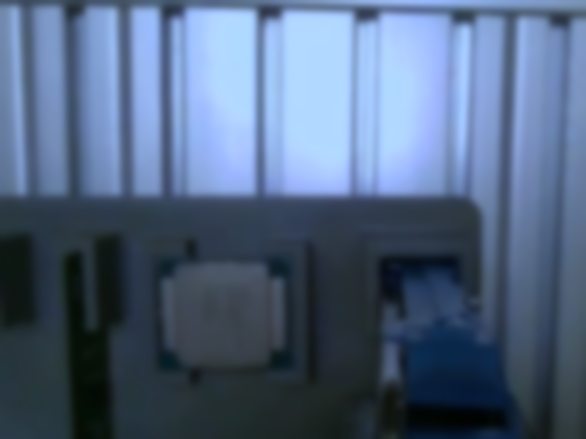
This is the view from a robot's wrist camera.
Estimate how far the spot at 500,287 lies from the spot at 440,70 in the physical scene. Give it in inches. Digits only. 3.7
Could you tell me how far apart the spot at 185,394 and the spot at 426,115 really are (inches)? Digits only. 6.0
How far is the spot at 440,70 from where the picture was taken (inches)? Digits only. 10.1
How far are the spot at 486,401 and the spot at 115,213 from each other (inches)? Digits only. 7.3
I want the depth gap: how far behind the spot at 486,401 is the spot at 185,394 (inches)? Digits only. 5.9
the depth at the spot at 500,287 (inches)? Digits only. 10.3
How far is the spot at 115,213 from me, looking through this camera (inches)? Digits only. 10.6
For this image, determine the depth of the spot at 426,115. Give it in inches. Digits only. 10.2
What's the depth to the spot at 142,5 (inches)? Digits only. 10.7
